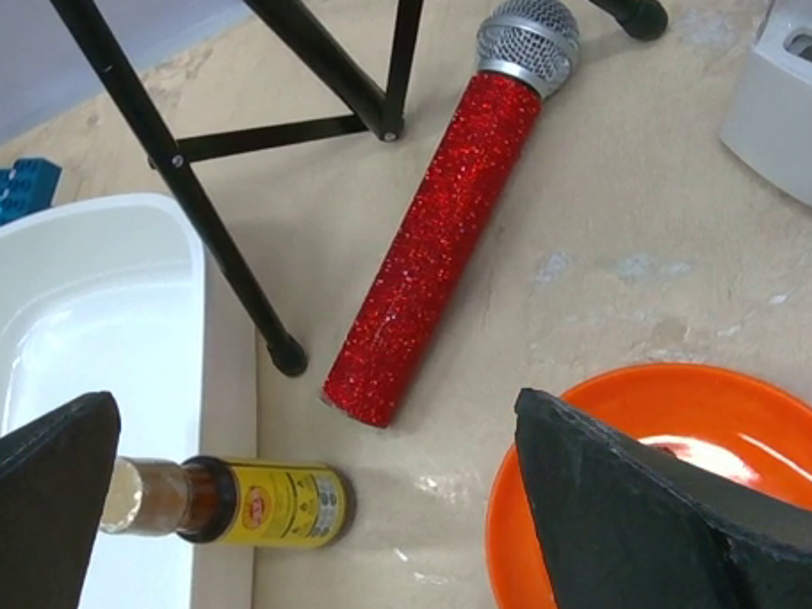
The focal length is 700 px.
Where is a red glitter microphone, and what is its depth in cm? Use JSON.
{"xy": [527, 43], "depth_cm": 33.2}
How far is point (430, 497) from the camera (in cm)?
35.0
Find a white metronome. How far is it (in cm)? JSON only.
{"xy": [800, 116], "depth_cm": 25.7}
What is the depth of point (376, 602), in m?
0.35
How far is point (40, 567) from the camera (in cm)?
11.0
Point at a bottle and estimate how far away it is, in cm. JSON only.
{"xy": [207, 499], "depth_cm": 27.5}
